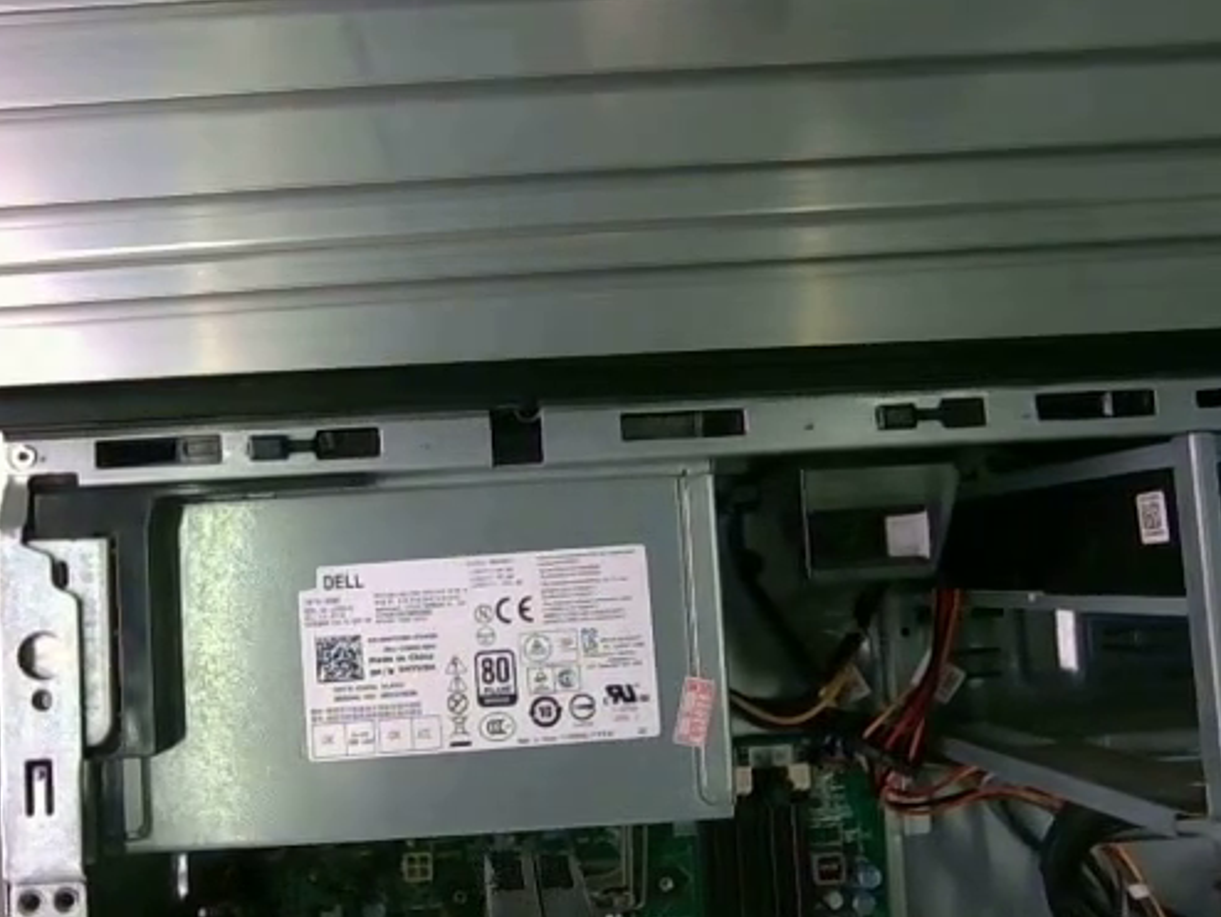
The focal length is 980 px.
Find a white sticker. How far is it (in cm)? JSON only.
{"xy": [483, 651], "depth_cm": 21.5}
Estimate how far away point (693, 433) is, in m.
0.211
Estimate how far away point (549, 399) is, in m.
0.208
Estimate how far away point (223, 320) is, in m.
0.378
